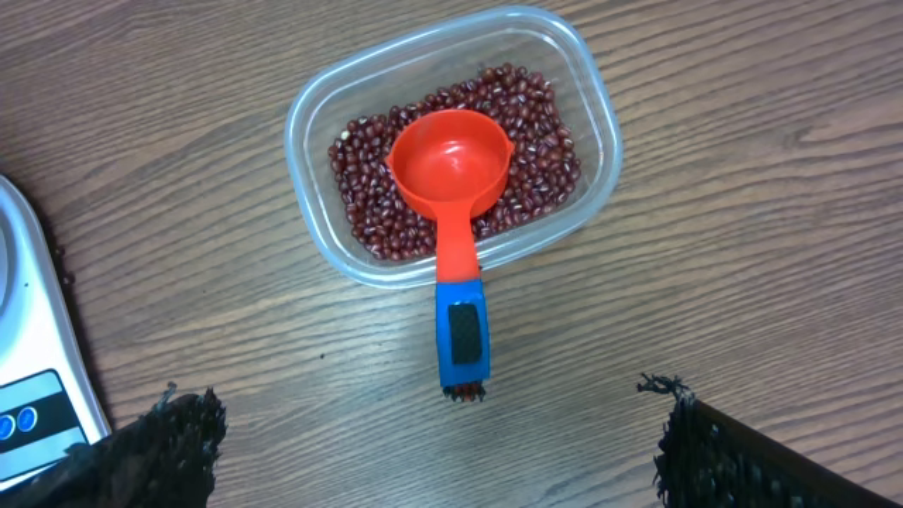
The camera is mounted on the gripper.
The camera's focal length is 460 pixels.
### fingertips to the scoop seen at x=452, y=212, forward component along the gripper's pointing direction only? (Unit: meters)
I'd say 0.14 m.

